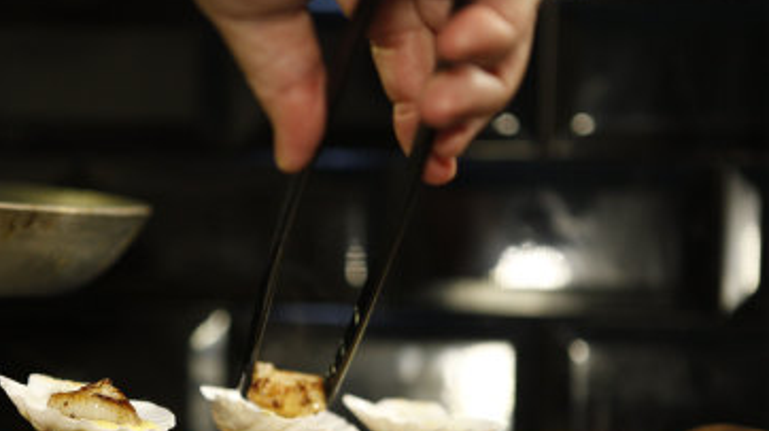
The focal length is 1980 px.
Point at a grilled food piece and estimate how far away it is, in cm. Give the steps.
Location: (96, 404)
Endpoints: (49, 398), (137, 412)
Span in the image = √((137 − 49)² + (412 − 398)²) = 89 px
Physical span ≈ 4.6 cm
Depth = focal length × physical span ÷ span in the image = 1980 × 4.6 ÷ 89 = 102.3 cm
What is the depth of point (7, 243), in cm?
102.5
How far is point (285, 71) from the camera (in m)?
0.774
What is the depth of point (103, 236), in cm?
107.4
